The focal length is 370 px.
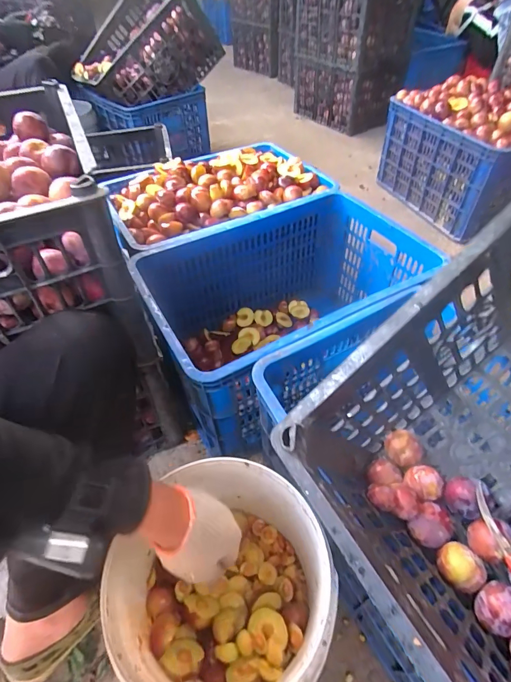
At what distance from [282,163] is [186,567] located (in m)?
0.923

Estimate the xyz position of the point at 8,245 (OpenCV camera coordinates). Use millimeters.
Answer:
(-258, -99, 391)

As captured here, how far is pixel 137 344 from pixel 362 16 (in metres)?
1.774

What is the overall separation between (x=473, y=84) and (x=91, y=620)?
5.468 feet

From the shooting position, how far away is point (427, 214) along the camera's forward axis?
1.319 meters

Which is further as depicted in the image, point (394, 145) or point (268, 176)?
point (394, 145)

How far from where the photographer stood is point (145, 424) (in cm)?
73.1

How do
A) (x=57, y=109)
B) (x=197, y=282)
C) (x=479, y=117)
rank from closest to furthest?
(x=57, y=109), (x=197, y=282), (x=479, y=117)

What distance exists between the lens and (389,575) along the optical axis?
1.037ft

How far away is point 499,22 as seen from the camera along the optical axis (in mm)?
1642

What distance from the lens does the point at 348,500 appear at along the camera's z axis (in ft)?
1.321

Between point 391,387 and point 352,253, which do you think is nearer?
point 391,387

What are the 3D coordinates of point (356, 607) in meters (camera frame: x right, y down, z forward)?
(0.157, 0.412, 0.581)

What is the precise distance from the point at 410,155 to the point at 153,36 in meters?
0.961

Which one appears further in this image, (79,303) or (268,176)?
(268,176)

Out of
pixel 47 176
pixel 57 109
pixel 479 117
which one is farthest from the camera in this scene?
pixel 479 117

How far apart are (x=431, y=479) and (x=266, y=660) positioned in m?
0.303

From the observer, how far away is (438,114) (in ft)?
3.907

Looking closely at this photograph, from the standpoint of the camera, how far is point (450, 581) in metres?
0.427

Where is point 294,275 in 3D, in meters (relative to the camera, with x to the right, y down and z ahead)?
(0.105, -0.176, 1.003)

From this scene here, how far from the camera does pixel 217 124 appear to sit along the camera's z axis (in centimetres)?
194.8

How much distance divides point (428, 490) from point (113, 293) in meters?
0.481

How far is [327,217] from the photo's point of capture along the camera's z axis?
0.909 m
